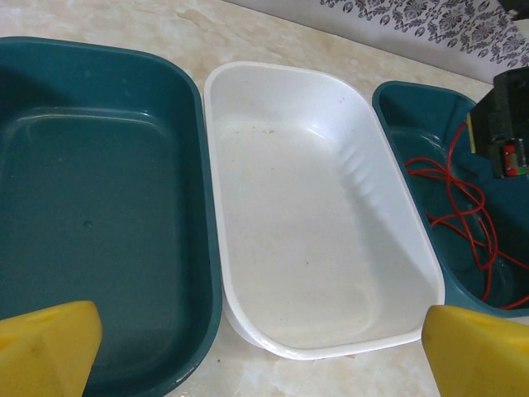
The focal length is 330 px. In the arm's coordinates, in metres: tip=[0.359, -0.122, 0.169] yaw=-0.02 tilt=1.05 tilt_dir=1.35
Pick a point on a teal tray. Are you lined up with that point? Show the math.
Teal tray: pixel (107, 217)
Where the gripper would land, going straight down: (204, 356)
Gap right in the picture ≈ -0.073 m
Gap up in the picture ≈ 0.101 m
Picture right, in the arm's axes = (cos(yaw), sin(yaw)) = (cos(-0.02), sin(-0.02)) = (1.000, -0.020)
Picture up, in the arm's axes = (-sin(yaw), cos(yaw)) = (0.020, 1.000)
Move = gap right * picture right + gap up * picture up = -0.073 * (1.000, -0.020) + 0.101 * (0.020, 1.000) = (-0.071, 0.102) m
Goal = tip + move = (0.359, -0.122) + (-0.071, 0.102) = (0.288, -0.020) m
Length of the move = sqrt((-0.071)^2 + 0.102^2) = 0.124 m
Lined up (within 0.02 m)? 0.124 >= 0.02, so no
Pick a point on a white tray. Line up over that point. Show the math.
White tray: pixel (331, 270)
Where the gripper would land, going straight down: (204, 356)
Gap right in the picture ≈ 0.115 m
Gap up in the picture ≈ 0.078 m
Picture right, in the arm's axes = (cos(yaw), sin(yaw)) = (cos(-0.02), sin(-0.02)) = (1.000, -0.020)
Picture up, in the arm's axes = (-sin(yaw), cos(yaw)) = (0.020, 1.000)
Move = gap right * picture right + gap up * picture up = 0.115 * (1.000, -0.020) + 0.078 * (0.020, 1.000) = (0.117, 0.076) m
Goal = tip + move = (0.359, -0.122) + (0.117, 0.076) = (0.476, -0.046) m
Length of the move = sqrt(0.117^2 + 0.076^2) = 0.140 m
Lined up before the move (within 0.02 m)? 0.140 >= 0.02, so no
